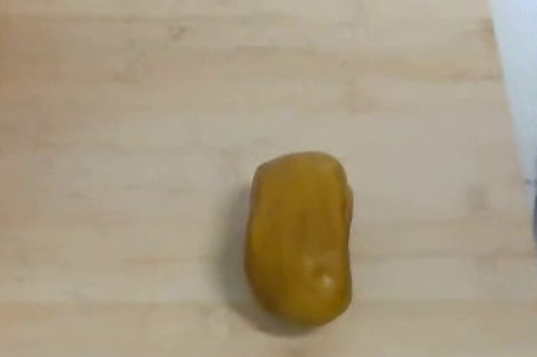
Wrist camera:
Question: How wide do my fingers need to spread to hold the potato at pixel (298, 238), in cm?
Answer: Probably around 5.1cm.

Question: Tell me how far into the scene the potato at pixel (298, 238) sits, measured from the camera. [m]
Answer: I'd say 0.498m.

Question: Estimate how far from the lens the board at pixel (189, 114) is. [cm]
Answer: About 58.6cm.

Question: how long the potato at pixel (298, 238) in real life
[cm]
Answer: I'd guess 9.0cm.

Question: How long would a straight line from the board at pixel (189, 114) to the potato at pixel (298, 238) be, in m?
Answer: I get 0.130m.

